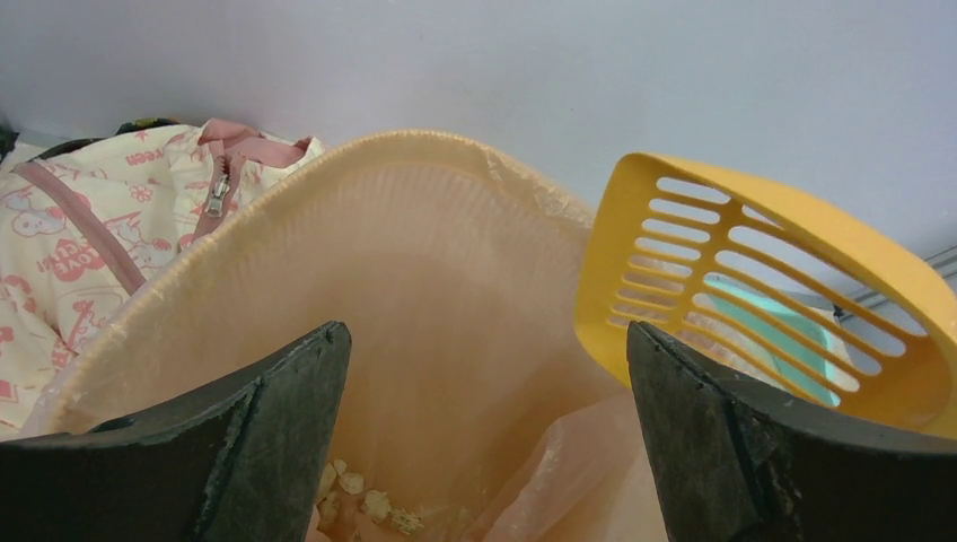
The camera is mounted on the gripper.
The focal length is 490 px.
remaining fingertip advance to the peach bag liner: 11.0 cm.
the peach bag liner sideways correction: Left 4.2 cm.
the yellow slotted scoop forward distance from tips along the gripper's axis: 2.6 cm.
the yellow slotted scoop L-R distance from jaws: Right 6.1 cm.
